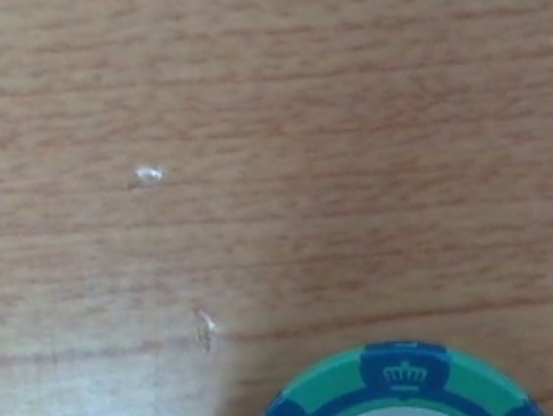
Find the distance between the surface at column 236, row 383 and the camera.
around 9 centimeters
What is the distance between the camera and the surface at column 18, row 173?
around 9 centimeters
Depth reading at the surface at column 124, row 110?
around 9 centimeters
